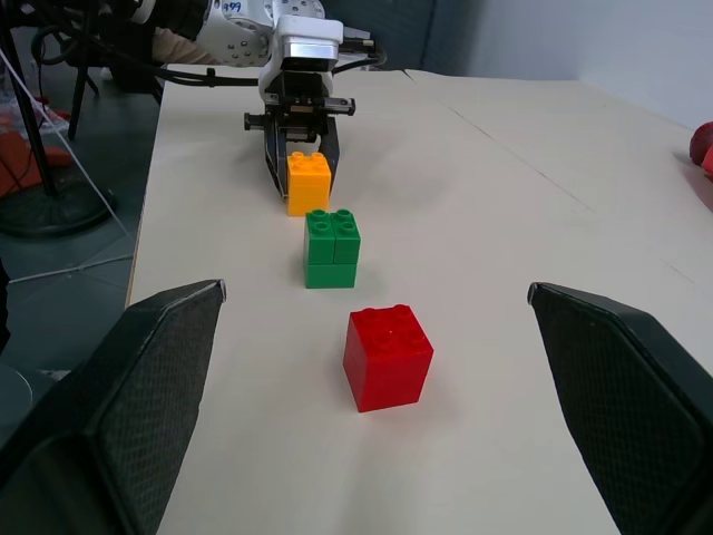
### Is the spot at pixel [136, 254] less than 40cm out from the lens?
Yes.

### Which one is farther, camera-wise: the spot at pixel [429, 193] or the spot at pixel [432, 417]?
The spot at pixel [429, 193].

### Tell me the distance between the spot at pixel [315, 430] and the spot at pixel [136, 254].
16.7cm.

### Estimate how far the spot at pixel [660, 392] lies from the spot at pixel [653, 254] in the physical scene.
35.9cm.

### Between the spot at pixel [653, 254] and the spot at pixel [315, 430], which is at greater depth?
The spot at pixel [653, 254].

### what depth is the spot at pixel [452, 418] at
20.9cm.

### What's the straight distance from the spot at pixel [452, 418] over to the spot at pixel [432, 417]?
1.0cm.

